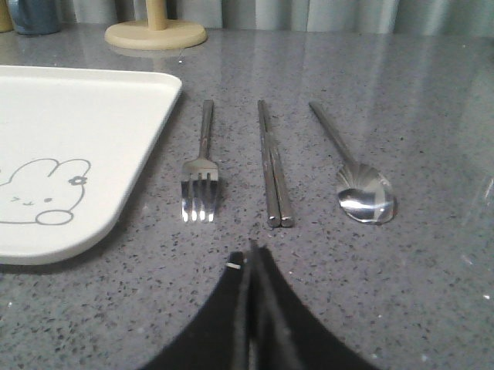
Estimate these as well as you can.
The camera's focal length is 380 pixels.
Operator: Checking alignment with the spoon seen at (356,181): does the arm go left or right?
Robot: Right
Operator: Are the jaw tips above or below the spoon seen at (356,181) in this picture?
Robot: Below
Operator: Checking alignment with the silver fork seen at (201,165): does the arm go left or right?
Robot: Left
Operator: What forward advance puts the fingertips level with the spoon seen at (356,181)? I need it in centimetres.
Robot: ~14.4 cm
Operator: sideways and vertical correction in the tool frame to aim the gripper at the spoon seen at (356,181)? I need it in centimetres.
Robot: 7.2 cm to the right, then 2.4 cm down
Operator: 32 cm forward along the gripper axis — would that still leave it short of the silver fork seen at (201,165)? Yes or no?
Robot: No
